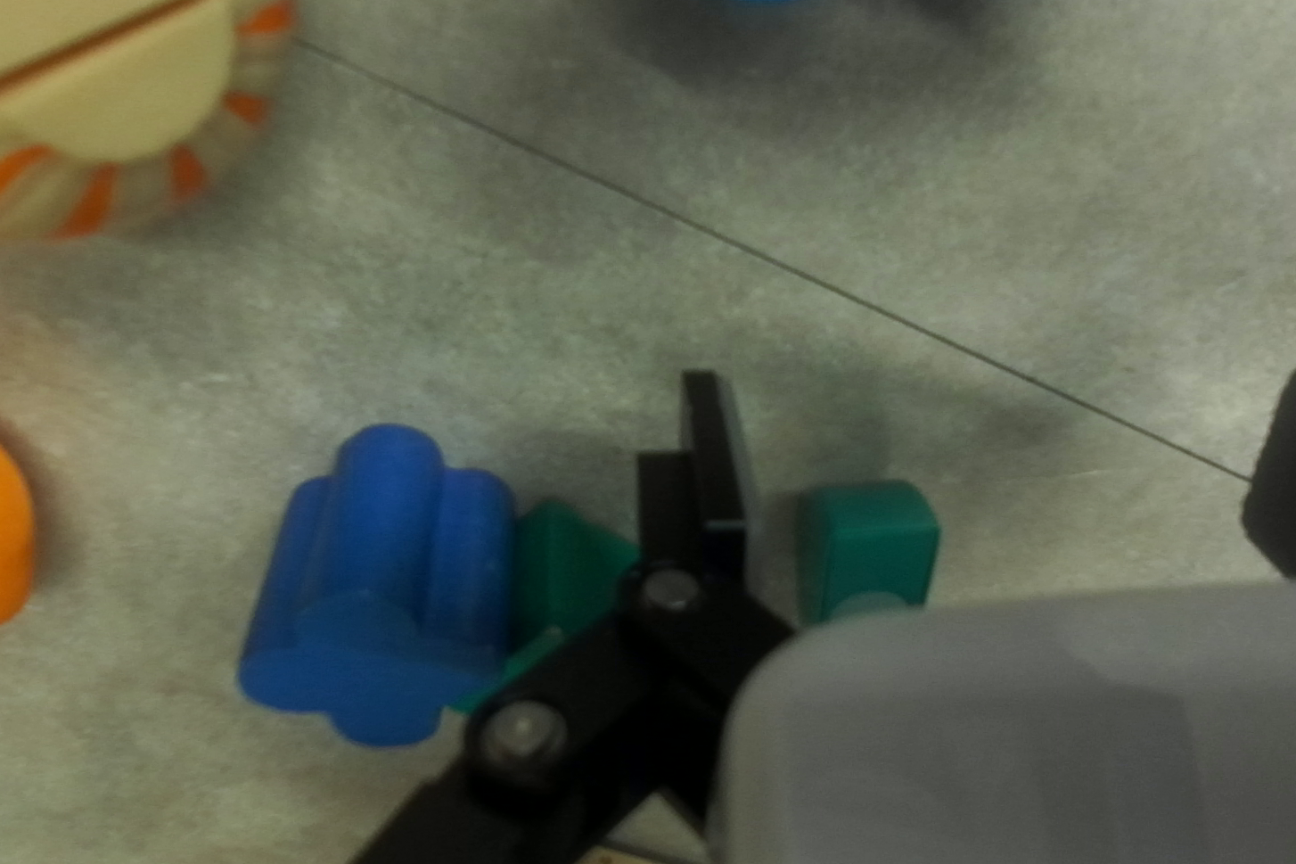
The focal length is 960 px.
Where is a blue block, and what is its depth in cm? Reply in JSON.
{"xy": [380, 618], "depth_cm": 15.8}
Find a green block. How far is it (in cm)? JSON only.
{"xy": [866, 524], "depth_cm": 17.4}
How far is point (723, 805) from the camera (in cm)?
7.3
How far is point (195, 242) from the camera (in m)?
0.156
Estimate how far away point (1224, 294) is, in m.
0.172
